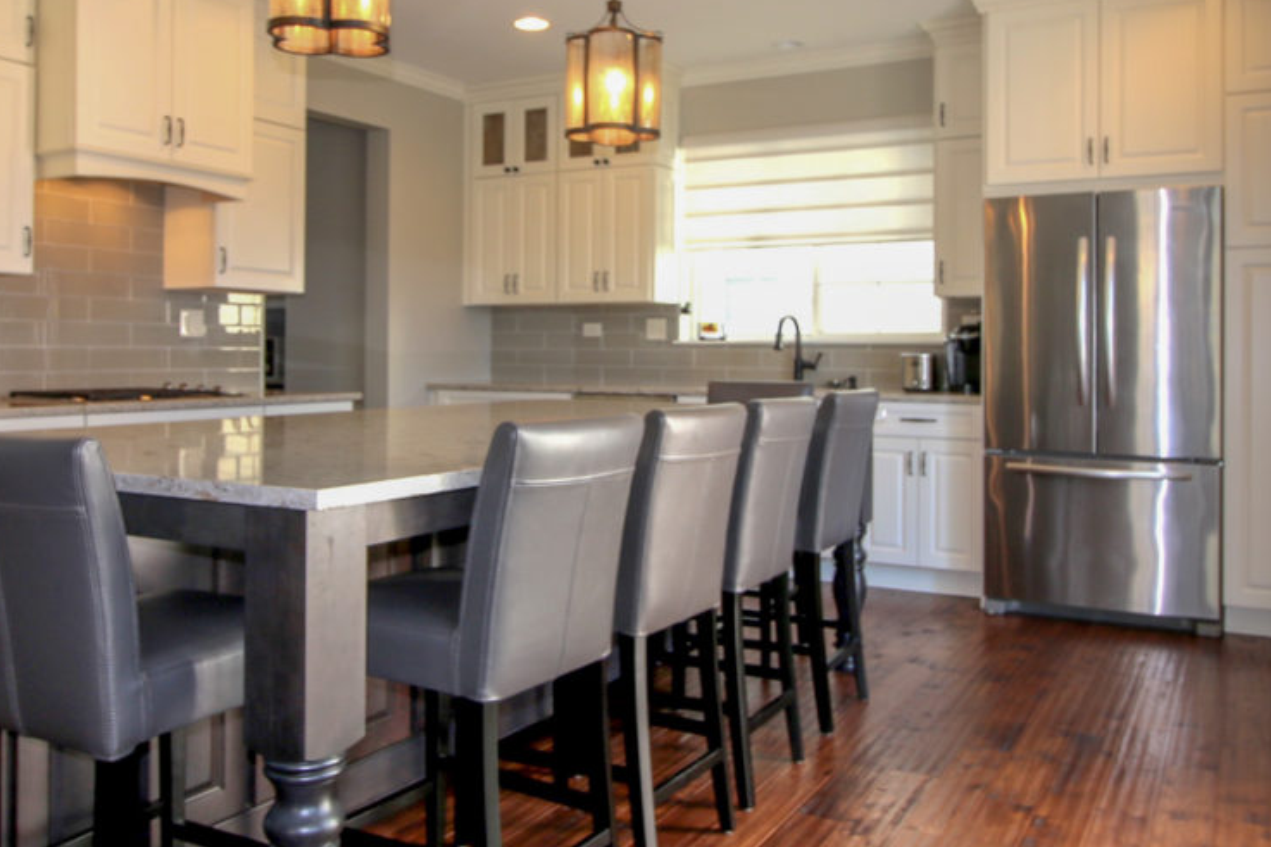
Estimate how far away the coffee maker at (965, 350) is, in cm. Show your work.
Edges: (965, 317), (963, 394)
True size ≈ 33.2 cm
Apparent size = √((965 − 963)² + (394 − 317)²) = 77 px
Focal length ≈ 1190 px
Distance from the camera = focal length × true size ÷ apparent size = 1190 × 33.2 ÷ 77 = 513.1 cm
